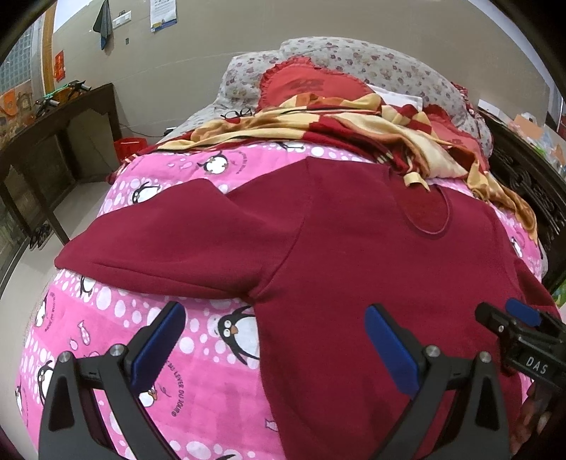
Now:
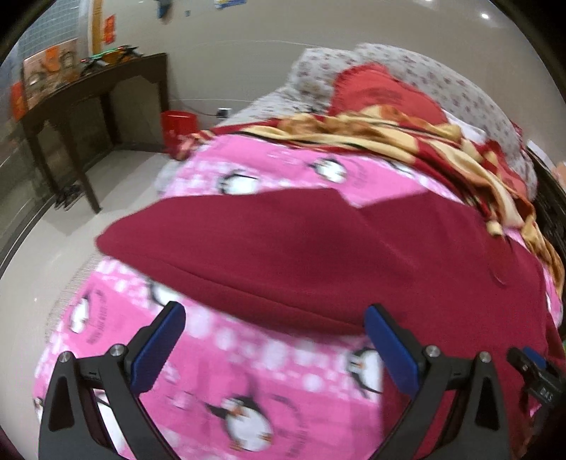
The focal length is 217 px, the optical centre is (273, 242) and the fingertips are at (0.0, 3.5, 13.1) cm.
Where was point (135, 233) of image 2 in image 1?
[77, 247]
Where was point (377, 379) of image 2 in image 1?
[253, 344]
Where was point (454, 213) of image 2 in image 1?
[348, 172]
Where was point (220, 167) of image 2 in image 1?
[133, 184]
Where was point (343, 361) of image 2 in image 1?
[213, 325]
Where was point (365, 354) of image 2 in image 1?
[237, 318]
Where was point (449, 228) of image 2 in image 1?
[337, 187]
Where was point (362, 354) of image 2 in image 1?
[234, 318]
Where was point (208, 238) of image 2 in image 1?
[116, 238]
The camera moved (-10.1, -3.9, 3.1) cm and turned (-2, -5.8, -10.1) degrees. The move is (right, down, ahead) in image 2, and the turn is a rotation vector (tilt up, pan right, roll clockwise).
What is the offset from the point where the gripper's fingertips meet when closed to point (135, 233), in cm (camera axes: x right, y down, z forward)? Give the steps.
Same point in image 1: (77, 247)
Lens distortion: too large to triangulate
Depth ≈ 21.4 cm
Right of the camera ≈ -15.9 cm
Down from the camera ≈ -0.9 cm
Offset = (right, down, depth) - fingertips = (-15.9, -0.9, 21.4) - (0.0, 3.5, 13.1) = (-15.9, -4.4, 8.3) cm
Would the fingertips close on that exact spot? no
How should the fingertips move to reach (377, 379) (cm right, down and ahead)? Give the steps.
Same point in image 1: (253, 344)
Lens distortion: too large to triangulate
Depth ≈ 14.2 cm
Right of the camera ≈ 8.8 cm
Down from the camera ≈ 11.7 cm
Offset = (right, down, depth) - fingertips = (8.8, 11.7, 14.2) - (0.0, 3.5, 13.1) = (8.8, 8.2, 1.1) cm
Would the fingertips close on that exact spot? no
